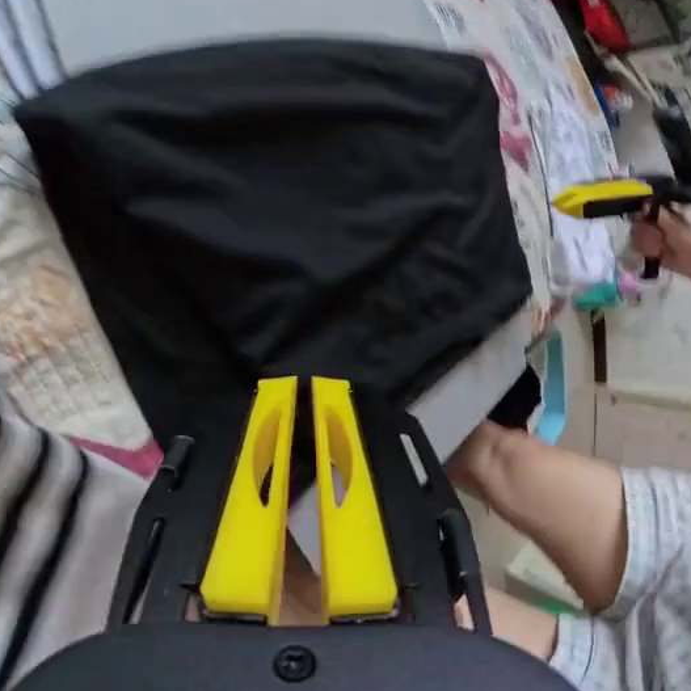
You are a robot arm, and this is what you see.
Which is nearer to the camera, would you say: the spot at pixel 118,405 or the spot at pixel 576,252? That would be the spot at pixel 118,405.
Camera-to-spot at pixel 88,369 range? It's roughly 281 mm from the lens.
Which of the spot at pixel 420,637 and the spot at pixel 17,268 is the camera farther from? That would be the spot at pixel 17,268.
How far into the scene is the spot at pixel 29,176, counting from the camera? The camera is 234 mm from the spot at pixel 29,176.
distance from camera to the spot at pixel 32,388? It's 251 mm away.
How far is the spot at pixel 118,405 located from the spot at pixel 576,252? About 1078 mm apart.
